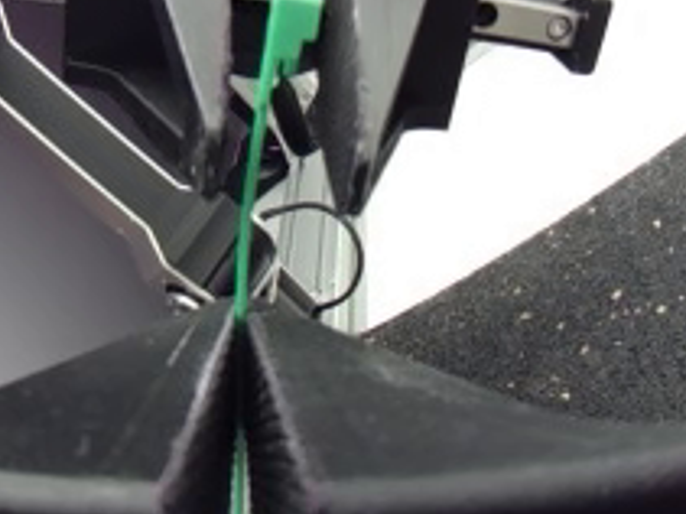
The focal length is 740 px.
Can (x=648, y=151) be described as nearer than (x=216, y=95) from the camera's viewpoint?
No

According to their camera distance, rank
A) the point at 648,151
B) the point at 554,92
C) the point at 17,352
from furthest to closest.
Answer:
the point at 17,352 → the point at 554,92 → the point at 648,151

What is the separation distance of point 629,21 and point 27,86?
52.1cm

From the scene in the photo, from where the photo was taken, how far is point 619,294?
16.39 inches

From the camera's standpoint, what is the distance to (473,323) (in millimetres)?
491

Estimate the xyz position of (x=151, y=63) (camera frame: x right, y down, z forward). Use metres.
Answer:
(-0.040, -0.040, 0.147)

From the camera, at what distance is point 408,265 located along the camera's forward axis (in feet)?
2.02

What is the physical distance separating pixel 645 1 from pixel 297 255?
1.311 ft

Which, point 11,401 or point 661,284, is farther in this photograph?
point 661,284

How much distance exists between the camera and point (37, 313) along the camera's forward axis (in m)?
1.74

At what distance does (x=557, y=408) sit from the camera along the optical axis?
39.3 cm

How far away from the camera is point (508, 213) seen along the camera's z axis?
1.857ft

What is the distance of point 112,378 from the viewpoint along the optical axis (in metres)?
0.07

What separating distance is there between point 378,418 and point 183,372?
0.03 metres

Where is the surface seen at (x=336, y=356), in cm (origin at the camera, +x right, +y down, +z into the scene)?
(-0.1, 1.0, 7.7)

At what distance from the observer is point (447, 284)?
558 millimetres

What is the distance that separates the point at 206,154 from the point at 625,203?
41.1 centimetres

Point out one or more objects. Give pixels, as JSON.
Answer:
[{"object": "tie", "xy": [294, 24]}]
